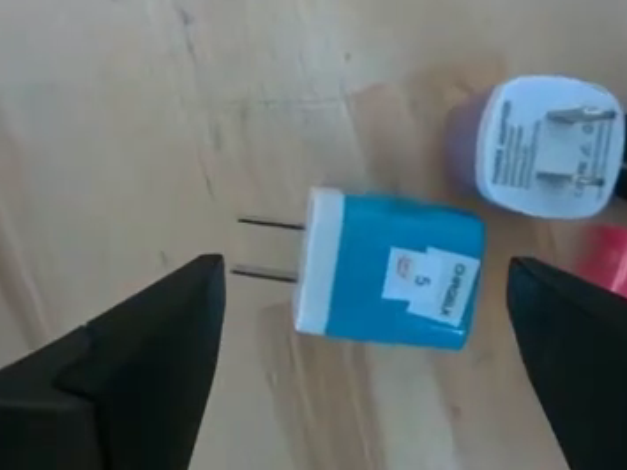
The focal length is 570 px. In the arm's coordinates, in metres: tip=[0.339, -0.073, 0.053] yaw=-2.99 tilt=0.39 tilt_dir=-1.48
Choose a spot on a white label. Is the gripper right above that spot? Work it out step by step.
White label: pixel (442, 304)
Spot straight below the gripper: (358, 265)
Gap right in the picture: about 0.020 m
Gap up in the picture: about -0.009 m
Picture right, in the arm's axes = (cos(yaw), sin(yaw)) = (cos(-2.99), sin(-2.99)) = (-0.989, -0.151)
Picture up, in the arm's axes = (-sin(yaw), cos(yaw)) = (0.151, -0.989)
Move = gap right * picture right + gap up * picture up = 0.020 * (-0.989, -0.151) + (-0.009) * (0.151, -0.989) = (-0.021, 0.006) m
New position = tip + move = (0.339, -0.073) + (-0.021, 0.006) = (0.318, -0.067) m
Distance to move = sqrt((-0.021)^2 + 0.006^2) = 0.022 m
Lined up (within 0.02 m)? 0.022 >= 0.02, so no
